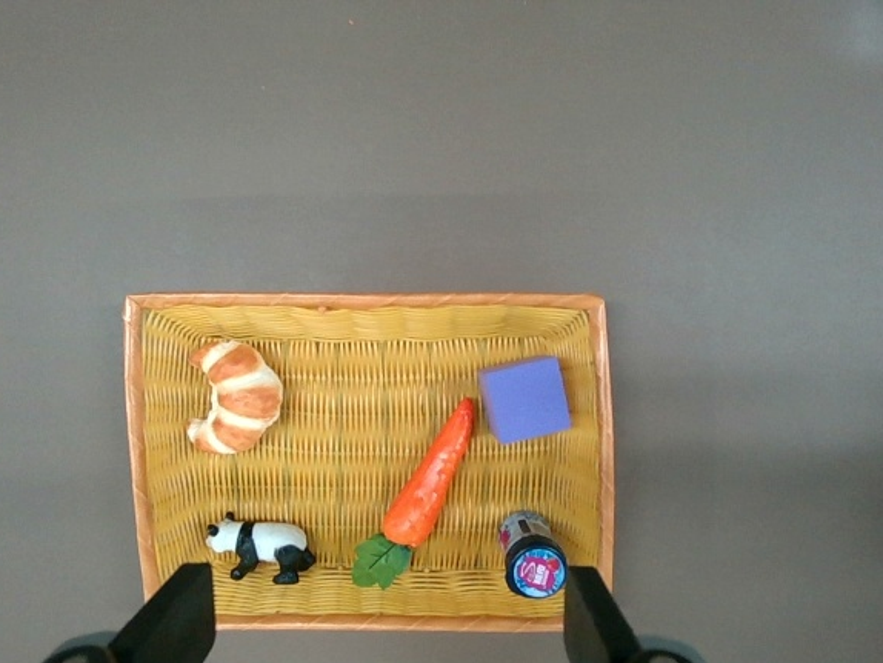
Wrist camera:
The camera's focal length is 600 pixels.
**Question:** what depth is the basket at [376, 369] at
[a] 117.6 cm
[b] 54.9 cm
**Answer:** b

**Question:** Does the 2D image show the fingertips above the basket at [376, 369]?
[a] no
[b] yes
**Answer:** a

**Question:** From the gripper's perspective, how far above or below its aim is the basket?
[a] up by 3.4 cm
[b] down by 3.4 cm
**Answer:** a

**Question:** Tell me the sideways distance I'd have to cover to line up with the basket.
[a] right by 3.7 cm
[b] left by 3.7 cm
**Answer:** b

